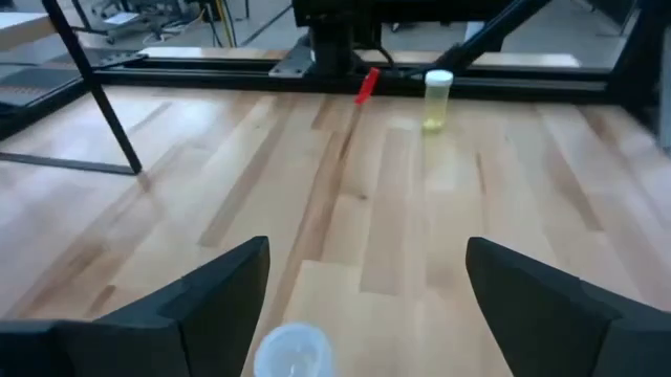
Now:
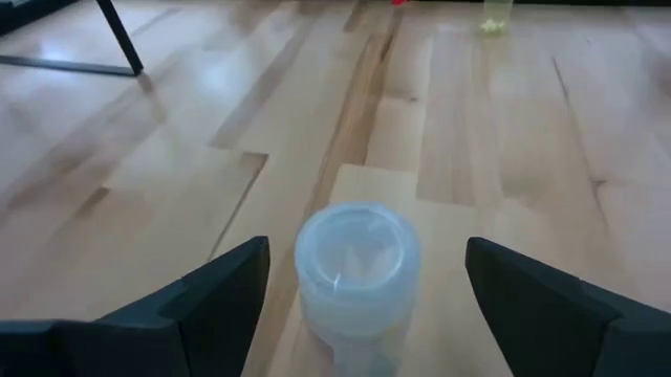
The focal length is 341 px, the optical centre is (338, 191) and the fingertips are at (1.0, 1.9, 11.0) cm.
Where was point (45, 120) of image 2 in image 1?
[59, 220]
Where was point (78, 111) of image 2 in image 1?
[87, 211]
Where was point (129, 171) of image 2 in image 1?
[132, 269]
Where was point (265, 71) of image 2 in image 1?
[245, 170]
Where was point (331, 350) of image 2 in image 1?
out of view
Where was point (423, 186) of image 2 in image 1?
[365, 280]
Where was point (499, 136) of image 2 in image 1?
[428, 232]
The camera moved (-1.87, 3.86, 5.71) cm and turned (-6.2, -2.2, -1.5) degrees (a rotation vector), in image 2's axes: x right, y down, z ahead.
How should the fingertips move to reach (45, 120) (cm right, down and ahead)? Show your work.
In image 1: (59, 220)
Lens distortion: small
With the camera's turn undone = (59, 220) rotated by (6.2, 2.2, 1.5) degrees = (81, 176)
Parallax in y = 176 − 120 = 56 px
Pixels from centre = 176 − 191 = -15 px
Depth = (focal length × move down − pixels from centre × move ahead) ÷ parallax = (341 × 3.86 − (-15) × 5.71) ÷ 56 = (1316.26 − (-85.65)) ÷ 56 = 1401.91 ÷ 56 = 25.0 cm
Right of the camera ≈ -21.8 cm
Down from the camera ≈ -5.3 cm
Offset = (right, down, depth) − fingertips = (-21.8, -5.3, 25.0) − (1.0, 1.9, 11.0) = (-22.8, -7.2, 14.0) cm
Would the fingertips close on that exact spot? no
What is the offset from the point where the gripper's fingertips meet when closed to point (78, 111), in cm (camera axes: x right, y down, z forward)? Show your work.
In image 1: (87, 211)
Lens distortion: small
With the camera's turn undone = (87, 211) rotated by (6.2, 2.2, 1.5) degrees = (107, 168)
Parallax in y = 168 − 111 = 57 px
Pixels from centre = 168 − 191 = -23 px
Depth = (focal length × move down − pixels from centre × move ahead) ÷ parallax = (341 × 3.86 − (-23) × 5.71) ÷ 57 = (1316.26 − (-131.33)) ÷ 57 = 1447.59 ÷ 57 = 25.4 cm
Right of the camera ≈ -19.7 cm
Down from the camera ≈ -6.1 cm
Offset = (right, down, depth) − fingertips = (-19.7, -6.1, 25.4) − (1.0, 1.9, 11.0) = (-20.7, -8.0, 14.4) cm
Would the fingertips close on that exact spot? no
